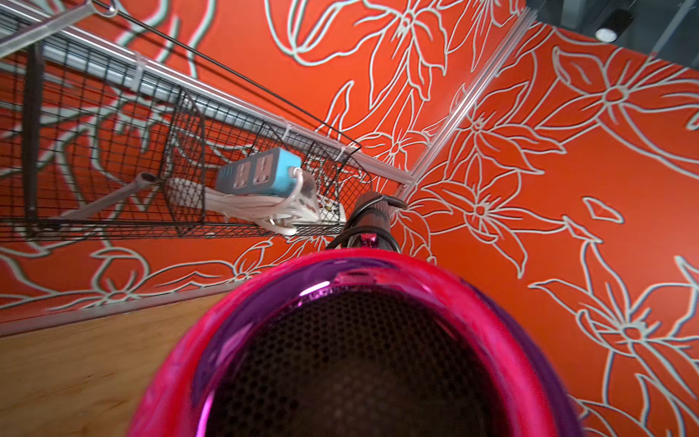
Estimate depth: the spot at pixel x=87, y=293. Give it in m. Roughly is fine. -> 0.40 m
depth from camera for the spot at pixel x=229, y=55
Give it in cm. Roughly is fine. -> 32 cm
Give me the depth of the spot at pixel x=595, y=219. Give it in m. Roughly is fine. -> 0.60 m
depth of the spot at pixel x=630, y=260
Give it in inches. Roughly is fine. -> 22 in
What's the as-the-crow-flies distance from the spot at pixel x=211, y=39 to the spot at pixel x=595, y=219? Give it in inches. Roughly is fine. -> 33 in
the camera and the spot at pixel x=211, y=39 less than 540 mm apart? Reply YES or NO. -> YES
